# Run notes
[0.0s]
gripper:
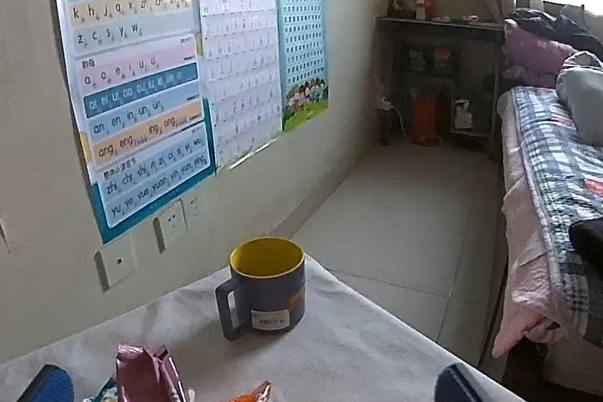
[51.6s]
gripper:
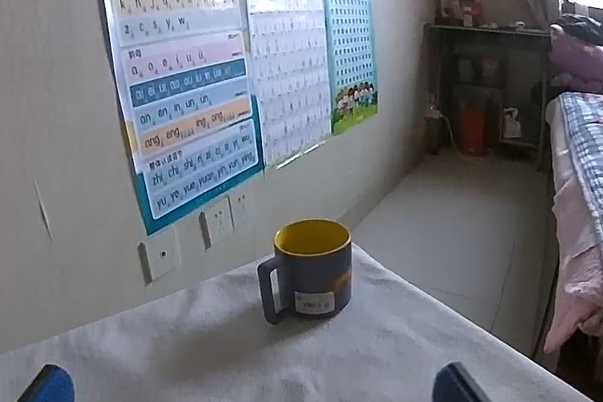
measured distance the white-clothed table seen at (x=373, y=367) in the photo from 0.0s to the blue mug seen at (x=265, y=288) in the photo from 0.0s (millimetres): 143
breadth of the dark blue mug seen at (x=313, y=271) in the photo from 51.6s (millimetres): 101
